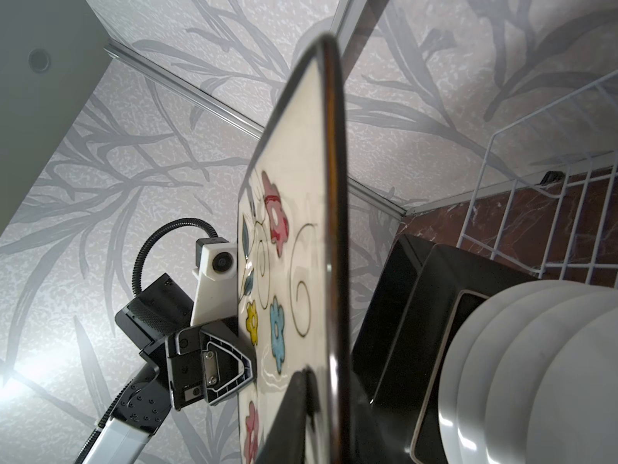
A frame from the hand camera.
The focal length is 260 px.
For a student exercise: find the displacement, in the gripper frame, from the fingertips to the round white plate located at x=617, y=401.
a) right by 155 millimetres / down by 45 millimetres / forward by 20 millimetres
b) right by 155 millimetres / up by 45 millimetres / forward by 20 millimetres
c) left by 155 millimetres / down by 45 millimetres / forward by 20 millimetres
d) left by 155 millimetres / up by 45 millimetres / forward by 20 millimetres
a) right by 155 millimetres / down by 45 millimetres / forward by 20 millimetres
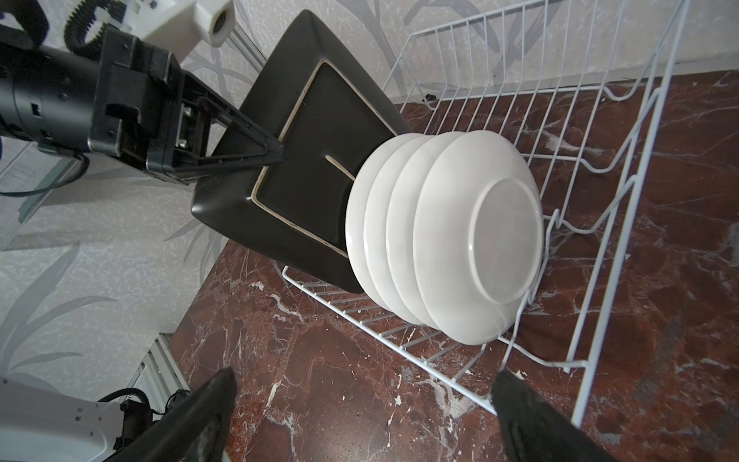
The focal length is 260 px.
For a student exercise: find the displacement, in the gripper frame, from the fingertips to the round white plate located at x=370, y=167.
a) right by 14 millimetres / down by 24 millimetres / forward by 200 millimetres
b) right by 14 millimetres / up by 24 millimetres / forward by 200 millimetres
b) right by 14 millimetres / up by 24 millimetres / forward by 200 millimetres
